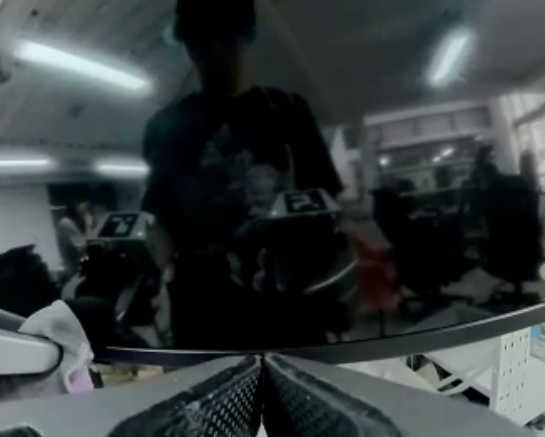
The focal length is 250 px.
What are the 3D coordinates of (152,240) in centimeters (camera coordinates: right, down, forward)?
(-8.4, 1.5, 16.5)

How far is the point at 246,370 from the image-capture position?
0.091m

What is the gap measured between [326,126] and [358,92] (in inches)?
1.23

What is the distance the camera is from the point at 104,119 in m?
0.182

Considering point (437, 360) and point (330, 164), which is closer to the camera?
point (330, 164)

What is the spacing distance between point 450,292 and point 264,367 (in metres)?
0.125

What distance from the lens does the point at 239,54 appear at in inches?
6.19

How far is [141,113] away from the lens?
17.4 cm

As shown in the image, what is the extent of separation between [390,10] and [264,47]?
0.096 meters

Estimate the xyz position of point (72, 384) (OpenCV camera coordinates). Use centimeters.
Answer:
(-16.3, 13.4, 14.7)

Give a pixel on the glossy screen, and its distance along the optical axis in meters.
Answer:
(275, 101), 0.155 meters

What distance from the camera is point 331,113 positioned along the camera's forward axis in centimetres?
15.0

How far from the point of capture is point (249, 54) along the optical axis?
0.157 meters

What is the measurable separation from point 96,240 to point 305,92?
19.5cm

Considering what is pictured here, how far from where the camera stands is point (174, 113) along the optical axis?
0.550ft

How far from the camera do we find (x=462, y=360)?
0.671 metres
